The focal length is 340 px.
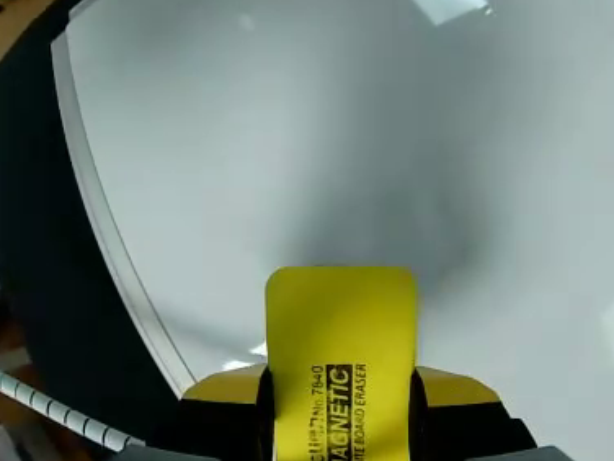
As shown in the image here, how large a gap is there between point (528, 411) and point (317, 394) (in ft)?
0.500

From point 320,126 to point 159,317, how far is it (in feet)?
0.445

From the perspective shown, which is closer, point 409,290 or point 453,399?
point 453,399

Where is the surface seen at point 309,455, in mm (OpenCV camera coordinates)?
(-1, 71, 93)

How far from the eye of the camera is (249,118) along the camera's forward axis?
175mm

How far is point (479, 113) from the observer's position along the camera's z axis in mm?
164

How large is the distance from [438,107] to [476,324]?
11.8cm

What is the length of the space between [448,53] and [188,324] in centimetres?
21.0

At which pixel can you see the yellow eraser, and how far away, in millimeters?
(338, 362), 95 millimeters

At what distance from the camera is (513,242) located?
160 mm

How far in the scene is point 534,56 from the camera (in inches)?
6.35

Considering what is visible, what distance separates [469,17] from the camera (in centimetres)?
16.6

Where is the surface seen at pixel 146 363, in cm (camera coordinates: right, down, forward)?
(-9.5, 7.7, 17.6)

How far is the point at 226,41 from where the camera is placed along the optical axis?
17.9 cm

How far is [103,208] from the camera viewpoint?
0.597 feet

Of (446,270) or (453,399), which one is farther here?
(446,270)

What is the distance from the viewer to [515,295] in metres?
0.158

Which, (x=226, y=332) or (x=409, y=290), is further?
(x=226, y=332)
